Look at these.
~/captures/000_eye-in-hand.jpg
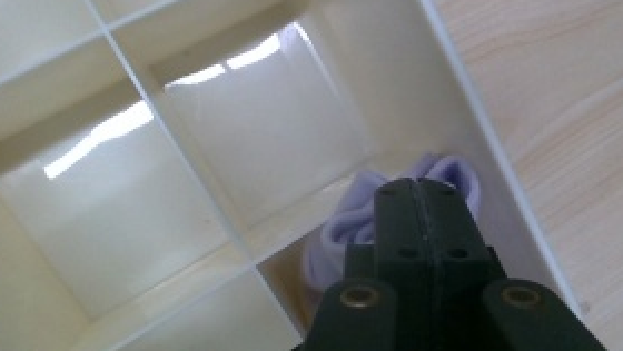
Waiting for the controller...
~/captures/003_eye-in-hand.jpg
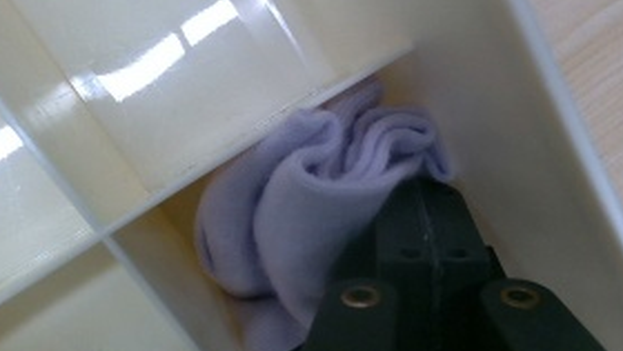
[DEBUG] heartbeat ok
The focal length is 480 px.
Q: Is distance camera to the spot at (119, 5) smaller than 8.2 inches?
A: Yes.
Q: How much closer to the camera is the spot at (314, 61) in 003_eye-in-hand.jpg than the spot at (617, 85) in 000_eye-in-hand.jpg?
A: 2.5 inches.
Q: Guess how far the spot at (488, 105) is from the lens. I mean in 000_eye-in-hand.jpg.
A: About 7.1 inches.
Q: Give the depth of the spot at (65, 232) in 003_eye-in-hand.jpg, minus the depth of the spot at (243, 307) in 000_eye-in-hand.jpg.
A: -2.0 inches.
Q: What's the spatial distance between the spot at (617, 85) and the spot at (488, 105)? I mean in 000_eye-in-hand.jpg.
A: About 2.4 inches.
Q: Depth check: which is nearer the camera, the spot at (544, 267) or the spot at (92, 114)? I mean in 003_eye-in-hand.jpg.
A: The spot at (544, 267).
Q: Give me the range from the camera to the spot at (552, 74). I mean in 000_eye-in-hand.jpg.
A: About 7.3 inches.
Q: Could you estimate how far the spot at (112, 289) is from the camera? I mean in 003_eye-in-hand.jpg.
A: About 4.7 inches.
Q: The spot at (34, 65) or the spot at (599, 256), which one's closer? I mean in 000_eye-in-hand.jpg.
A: The spot at (34, 65).
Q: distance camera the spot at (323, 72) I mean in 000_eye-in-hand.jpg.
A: About 6.6 inches.
